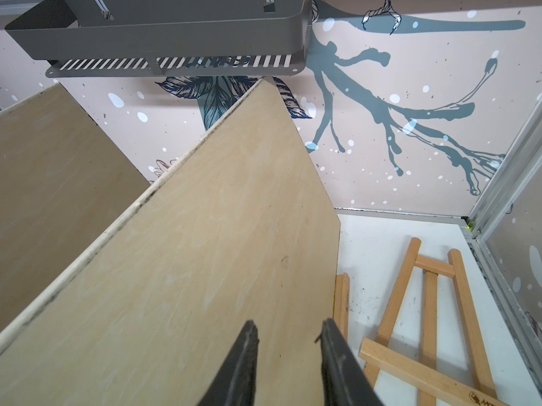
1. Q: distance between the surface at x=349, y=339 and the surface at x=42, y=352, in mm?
376mm
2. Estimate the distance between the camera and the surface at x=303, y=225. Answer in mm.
313mm
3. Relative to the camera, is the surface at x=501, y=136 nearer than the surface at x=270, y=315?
No
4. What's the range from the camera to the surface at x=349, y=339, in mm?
364mm
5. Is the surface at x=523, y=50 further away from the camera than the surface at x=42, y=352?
Yes
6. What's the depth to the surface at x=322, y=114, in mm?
467mm
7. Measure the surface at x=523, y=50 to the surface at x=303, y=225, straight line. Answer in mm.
428mm
